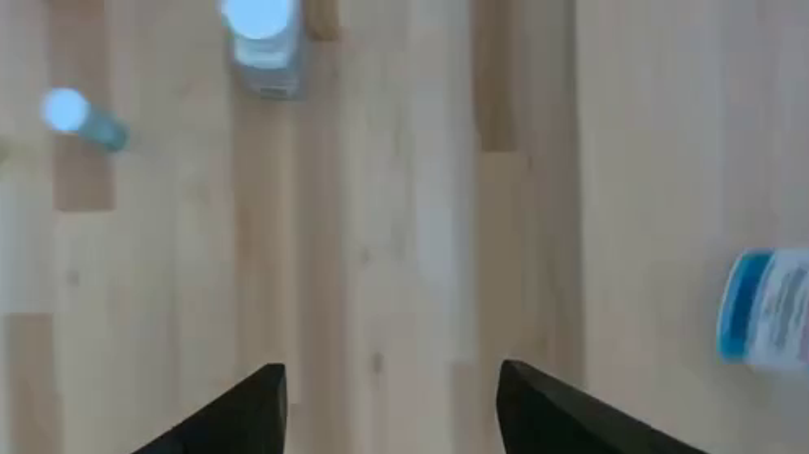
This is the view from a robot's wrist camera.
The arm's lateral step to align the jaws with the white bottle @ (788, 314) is 15.7 cm right.
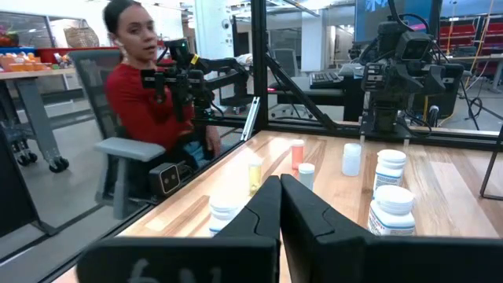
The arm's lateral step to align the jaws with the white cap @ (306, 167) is 7.7 cm right.
